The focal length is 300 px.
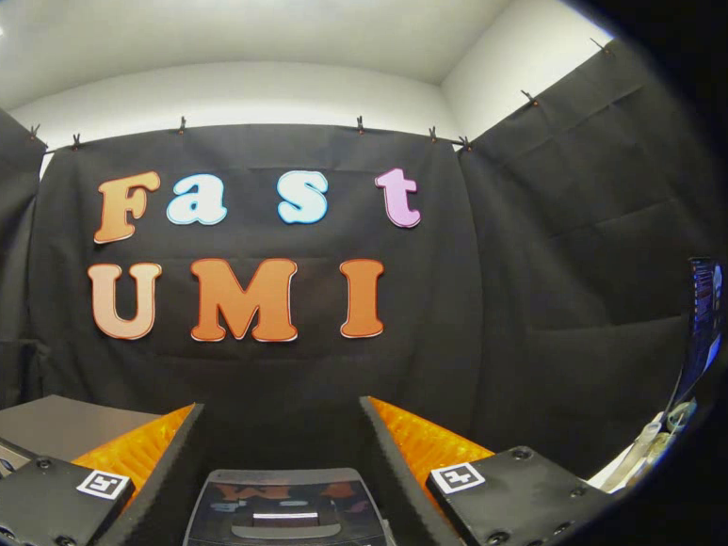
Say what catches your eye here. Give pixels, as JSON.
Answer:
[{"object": "lit screen", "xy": [704, 314]}, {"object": "grey box", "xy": [56, 424]}]

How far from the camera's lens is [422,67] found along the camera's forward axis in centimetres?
180.2

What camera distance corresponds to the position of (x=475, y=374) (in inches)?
47.41

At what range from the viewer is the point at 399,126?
1535 mm

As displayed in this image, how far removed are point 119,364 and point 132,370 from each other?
0.201ft

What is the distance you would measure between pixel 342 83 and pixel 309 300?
5.446ft

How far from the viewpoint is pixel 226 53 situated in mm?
1376

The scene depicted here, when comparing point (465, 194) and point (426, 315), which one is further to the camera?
point (465, 194)

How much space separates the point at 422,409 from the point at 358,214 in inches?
36.80

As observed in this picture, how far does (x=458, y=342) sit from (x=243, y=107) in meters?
1.73

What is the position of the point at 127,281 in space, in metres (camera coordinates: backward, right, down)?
(-0.838, -0.827, 0.031)

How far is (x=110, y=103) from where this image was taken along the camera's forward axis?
106.4 centimetres

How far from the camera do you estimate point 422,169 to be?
1335 millimetres

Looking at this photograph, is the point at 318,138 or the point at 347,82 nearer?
the point at 318,138

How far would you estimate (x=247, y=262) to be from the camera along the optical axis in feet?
3.26

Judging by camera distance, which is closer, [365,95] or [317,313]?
[317,313]

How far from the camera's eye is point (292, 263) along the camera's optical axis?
1041 millimetres

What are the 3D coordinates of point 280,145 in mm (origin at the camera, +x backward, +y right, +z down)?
(-1138, -321, -621)
